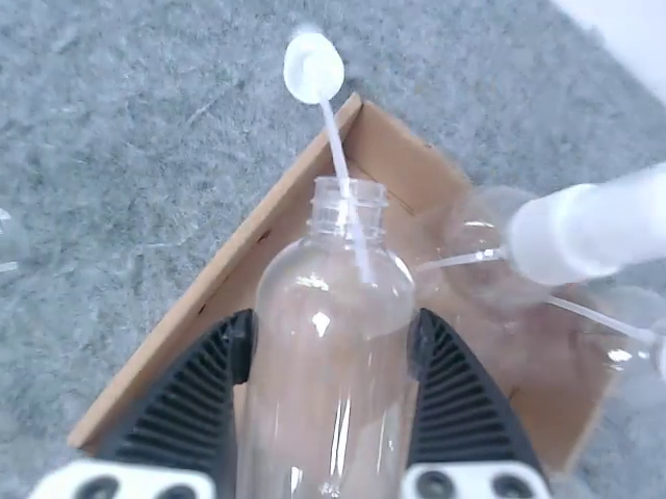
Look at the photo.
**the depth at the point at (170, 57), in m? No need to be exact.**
About 0.22 m

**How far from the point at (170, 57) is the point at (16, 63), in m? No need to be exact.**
About 0.07 m

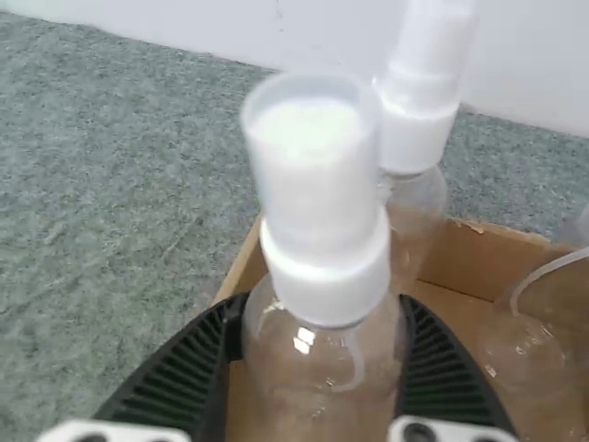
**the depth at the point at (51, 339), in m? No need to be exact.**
About 0.19 m

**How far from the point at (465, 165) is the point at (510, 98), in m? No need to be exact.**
About 0.06 m

